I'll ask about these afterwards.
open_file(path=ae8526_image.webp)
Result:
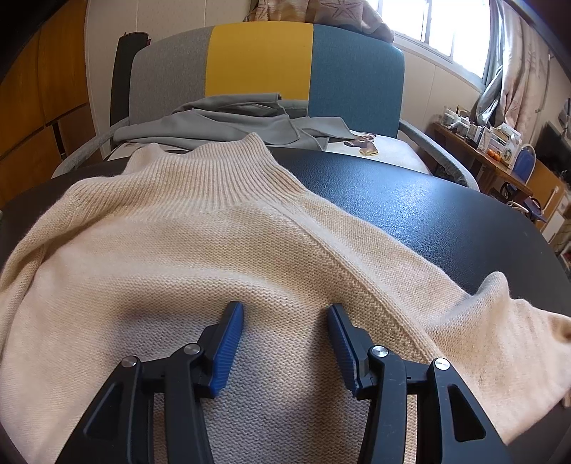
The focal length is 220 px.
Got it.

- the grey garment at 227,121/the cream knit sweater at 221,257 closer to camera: the cream knit sweater
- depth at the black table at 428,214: 22.9 cm
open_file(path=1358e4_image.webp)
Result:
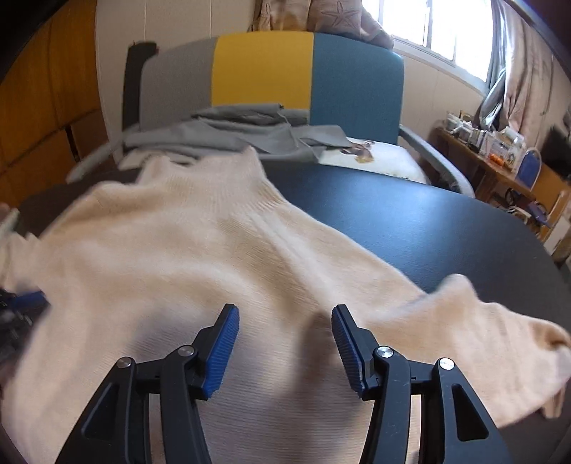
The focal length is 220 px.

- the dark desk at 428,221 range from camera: 26.3 cm
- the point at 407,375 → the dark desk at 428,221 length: 27.0 cm
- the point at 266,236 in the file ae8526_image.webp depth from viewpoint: 16.3 cm
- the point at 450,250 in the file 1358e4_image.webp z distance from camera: 22.5 cm
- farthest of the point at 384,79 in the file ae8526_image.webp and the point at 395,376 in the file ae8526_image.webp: the point at 384,79 in the file ae8526_image.webp
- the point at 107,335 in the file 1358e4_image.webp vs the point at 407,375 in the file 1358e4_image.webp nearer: the point at 407,375 in the file 1358e4_image.webp
